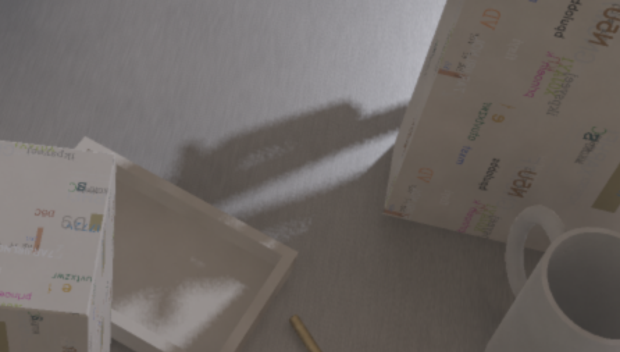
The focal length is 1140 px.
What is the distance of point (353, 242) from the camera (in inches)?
26.65

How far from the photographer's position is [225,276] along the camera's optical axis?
648mm

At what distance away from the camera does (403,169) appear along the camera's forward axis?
651mm

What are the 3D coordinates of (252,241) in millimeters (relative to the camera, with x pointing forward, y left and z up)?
(649, 33, -37)

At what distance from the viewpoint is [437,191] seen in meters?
0.66

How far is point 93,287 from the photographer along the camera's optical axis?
422mm

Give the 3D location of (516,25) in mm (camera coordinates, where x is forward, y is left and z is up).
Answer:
(544, -99, 72)

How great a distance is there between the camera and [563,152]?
0.61 m

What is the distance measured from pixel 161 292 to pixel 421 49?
10.17 inches

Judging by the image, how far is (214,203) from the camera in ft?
2.22

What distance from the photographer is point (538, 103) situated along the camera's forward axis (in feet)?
1.92

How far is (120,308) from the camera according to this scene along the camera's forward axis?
62.6 cm

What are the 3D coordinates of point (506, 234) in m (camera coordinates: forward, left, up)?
(0.685, -0.119, -0.035)
